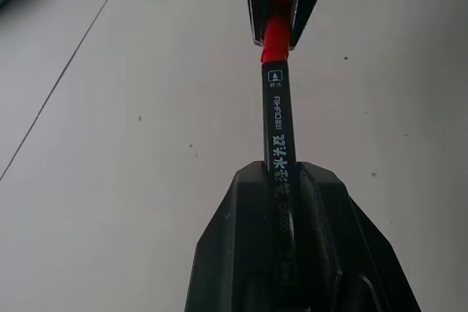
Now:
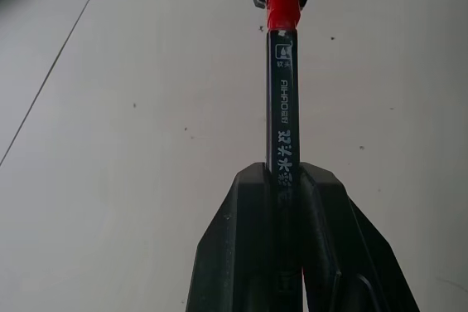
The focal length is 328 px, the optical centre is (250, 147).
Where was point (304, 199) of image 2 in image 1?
on the gripper
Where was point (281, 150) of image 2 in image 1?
moved
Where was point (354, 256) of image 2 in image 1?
on the gripper
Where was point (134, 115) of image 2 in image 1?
[142, 128]
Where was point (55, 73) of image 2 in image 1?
[64, 81]
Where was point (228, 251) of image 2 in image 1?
on the gripper
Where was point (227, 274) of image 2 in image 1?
on the gripper
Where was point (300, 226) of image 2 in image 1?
on the gripper
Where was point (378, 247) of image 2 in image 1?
on the gripper
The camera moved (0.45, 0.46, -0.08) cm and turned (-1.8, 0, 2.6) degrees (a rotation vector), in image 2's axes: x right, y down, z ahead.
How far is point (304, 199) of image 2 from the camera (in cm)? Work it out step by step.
Match in image 1: it moves with the camera, so can't triangulate
Depth ≈ 8.1 cm
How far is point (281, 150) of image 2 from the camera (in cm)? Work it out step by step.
Match in image 1: it moved, so can't triangulate
Depth ≈ 8.7 cm
